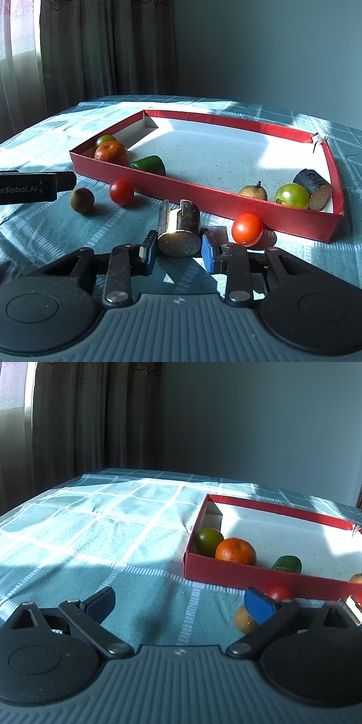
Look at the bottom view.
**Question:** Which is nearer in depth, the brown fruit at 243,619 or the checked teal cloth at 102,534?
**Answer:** brown fruit

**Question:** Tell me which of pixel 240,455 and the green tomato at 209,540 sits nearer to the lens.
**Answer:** green tomato at 209,540

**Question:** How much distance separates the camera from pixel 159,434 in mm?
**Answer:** 1187

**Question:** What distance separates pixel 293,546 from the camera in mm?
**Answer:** 281

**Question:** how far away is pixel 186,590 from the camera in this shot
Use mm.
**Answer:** 201

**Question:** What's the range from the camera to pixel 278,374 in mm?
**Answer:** 737

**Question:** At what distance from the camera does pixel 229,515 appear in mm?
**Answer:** 354

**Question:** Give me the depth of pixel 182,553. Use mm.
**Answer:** 252

